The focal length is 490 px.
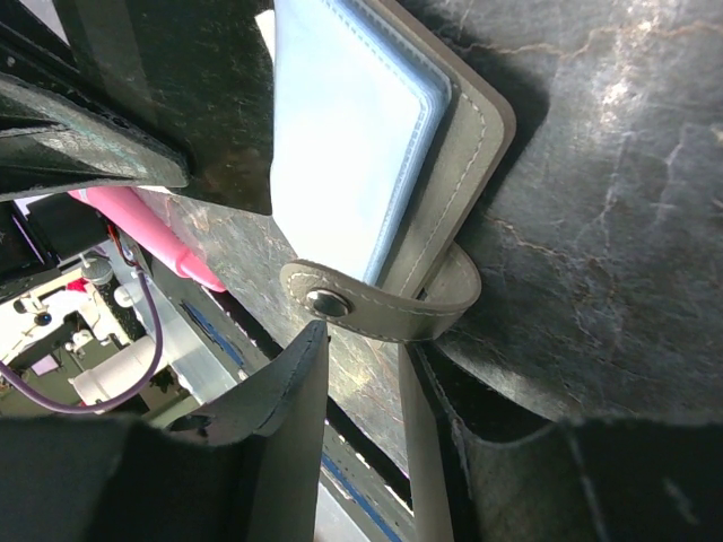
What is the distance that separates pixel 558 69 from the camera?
7.4 centimetres

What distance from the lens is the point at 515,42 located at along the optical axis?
0.077 metres

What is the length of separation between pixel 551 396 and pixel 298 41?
10.0 cm

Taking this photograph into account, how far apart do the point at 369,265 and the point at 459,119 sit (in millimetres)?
51

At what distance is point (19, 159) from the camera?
154 mm

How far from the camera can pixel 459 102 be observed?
8.5 centimetres

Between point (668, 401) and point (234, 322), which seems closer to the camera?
point (668, 401)

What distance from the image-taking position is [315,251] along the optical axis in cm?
15.4

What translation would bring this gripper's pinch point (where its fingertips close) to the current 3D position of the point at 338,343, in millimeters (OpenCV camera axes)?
(-11, 13, 57)

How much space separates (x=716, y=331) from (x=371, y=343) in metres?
0.118

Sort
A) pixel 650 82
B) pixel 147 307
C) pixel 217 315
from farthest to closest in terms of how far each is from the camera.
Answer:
pixel 147 307, pixel 217 315, pixel 650 82

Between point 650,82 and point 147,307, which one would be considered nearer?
point 650,82

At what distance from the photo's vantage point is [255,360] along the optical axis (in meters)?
0.343

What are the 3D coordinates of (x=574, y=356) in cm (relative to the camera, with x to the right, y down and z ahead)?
(4.5, 1.8, 10.2)

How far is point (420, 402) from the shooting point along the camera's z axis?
9.1cm

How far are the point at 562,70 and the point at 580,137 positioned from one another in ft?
0.035

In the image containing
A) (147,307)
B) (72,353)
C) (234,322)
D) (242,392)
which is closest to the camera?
(242,392)

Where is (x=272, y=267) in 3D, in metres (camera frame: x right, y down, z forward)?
(-0.040, -0.002, 0.222)

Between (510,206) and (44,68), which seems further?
(44,68)

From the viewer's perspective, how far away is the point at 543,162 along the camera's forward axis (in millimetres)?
84

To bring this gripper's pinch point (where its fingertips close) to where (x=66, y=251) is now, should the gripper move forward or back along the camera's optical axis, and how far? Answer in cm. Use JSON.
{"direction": "forward", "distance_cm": 31.7}

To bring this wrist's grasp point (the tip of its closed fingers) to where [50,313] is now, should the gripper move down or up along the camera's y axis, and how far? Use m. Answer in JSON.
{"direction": "down", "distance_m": 0.102}

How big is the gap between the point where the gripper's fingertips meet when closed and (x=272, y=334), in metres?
0.142

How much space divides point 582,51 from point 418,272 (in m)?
0.061

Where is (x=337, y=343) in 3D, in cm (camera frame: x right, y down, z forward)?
(-1.0, 3.1, 20.6)

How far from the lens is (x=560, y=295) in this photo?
0.317ft
